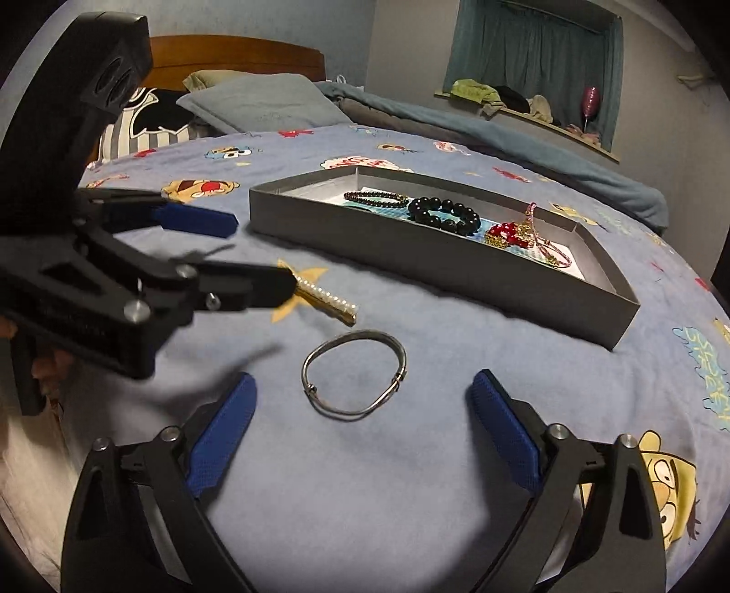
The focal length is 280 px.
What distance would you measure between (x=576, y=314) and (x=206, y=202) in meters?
0.35

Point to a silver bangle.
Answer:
(355, 374)

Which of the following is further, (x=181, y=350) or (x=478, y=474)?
(x=181, y=350)

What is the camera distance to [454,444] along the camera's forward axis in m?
0.09

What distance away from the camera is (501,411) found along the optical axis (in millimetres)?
83

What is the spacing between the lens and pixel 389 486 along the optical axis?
8.4 cm

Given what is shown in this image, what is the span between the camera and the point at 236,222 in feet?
0.58

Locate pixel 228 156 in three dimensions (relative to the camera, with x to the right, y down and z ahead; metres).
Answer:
(-0.274, -0.294, 0.477)

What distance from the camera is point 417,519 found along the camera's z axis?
0.07m

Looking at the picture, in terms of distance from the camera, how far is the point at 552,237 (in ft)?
0.86

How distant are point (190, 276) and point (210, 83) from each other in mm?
1238

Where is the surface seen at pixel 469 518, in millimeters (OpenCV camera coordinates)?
(38, 77, 71)

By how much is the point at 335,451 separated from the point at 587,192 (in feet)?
4.11

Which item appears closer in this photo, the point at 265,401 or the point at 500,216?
the point at 265,401

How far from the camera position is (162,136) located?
24.79 inches

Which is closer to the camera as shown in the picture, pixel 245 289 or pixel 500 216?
pixel 245 289

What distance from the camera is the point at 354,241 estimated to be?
0.17 meters

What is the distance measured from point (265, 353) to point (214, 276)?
5.3 centimetres
